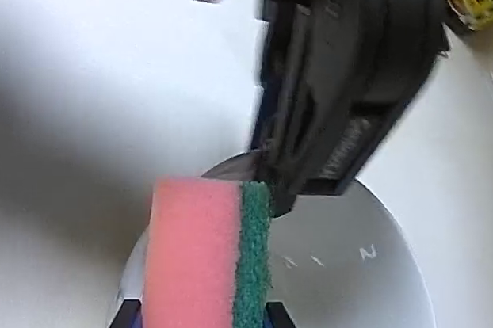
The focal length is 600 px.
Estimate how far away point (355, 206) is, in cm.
30.6
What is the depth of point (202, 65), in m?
0.351
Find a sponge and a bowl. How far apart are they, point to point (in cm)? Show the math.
Sponge: pixel (204, 295), depth ≈ 13.2 cm
Bowl: pixel (340, 260), depth ≈ 30.7 cm
Difference in the image plane ≈ 7.2 cm
Depth difference = 30.7 − 13.2 = 17.5 cm
Straight-line distance = √(difference in the image plane² + depth difference²) = √(7.2² + 17.5²) = 18.9 cm
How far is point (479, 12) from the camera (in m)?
0.550
